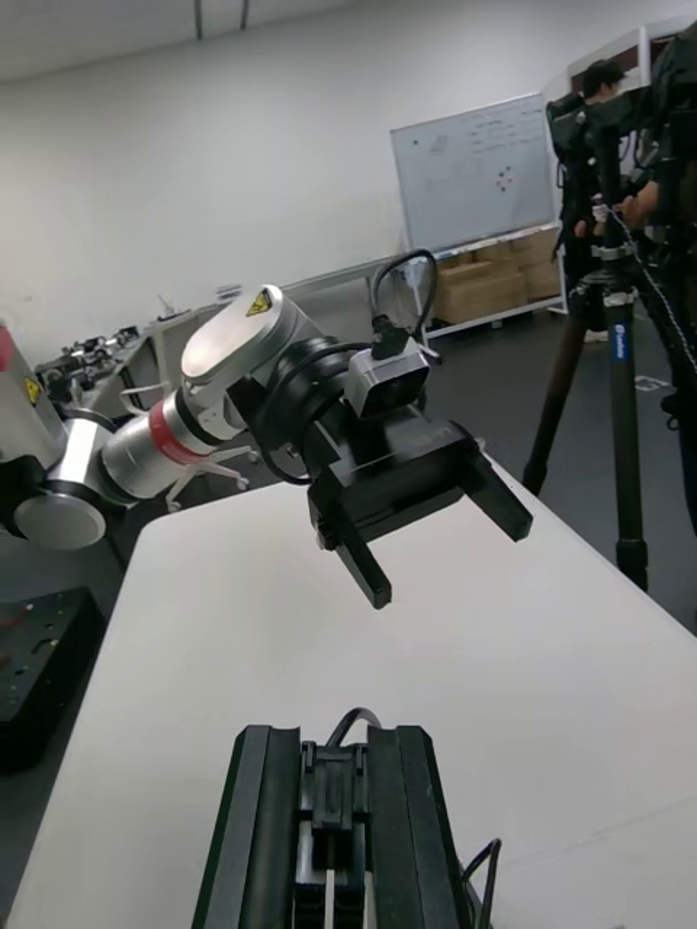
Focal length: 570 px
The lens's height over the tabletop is 19.1 inches.
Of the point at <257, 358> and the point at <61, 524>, the point at <61, 524> is lower.
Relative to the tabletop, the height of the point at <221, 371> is 15.8 inches.
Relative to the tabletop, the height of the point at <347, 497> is 13.1 inches.
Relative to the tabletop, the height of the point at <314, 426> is 14.3 inches.
